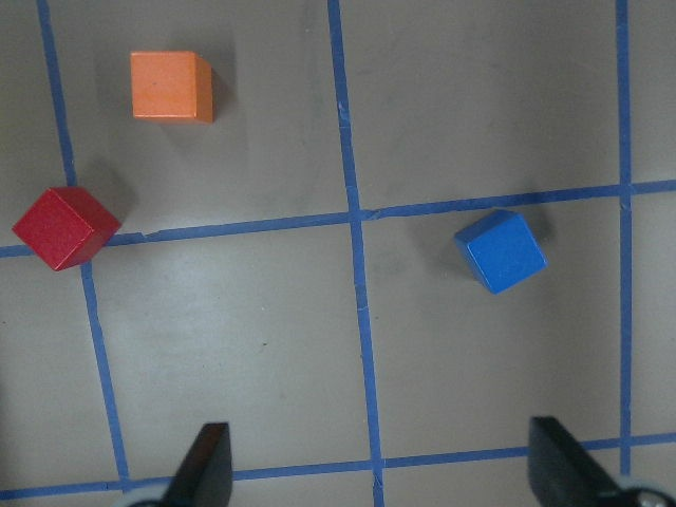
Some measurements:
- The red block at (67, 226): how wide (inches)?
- About 2.4 inches, judging by the image.
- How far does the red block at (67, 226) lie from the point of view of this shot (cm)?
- The camera is 38.8 centimetres from the red block at (67, 226).
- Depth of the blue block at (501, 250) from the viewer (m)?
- Somewhere near 0.385 metres.
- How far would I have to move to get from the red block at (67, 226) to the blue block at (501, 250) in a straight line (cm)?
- About 34.3 centimetres apart.
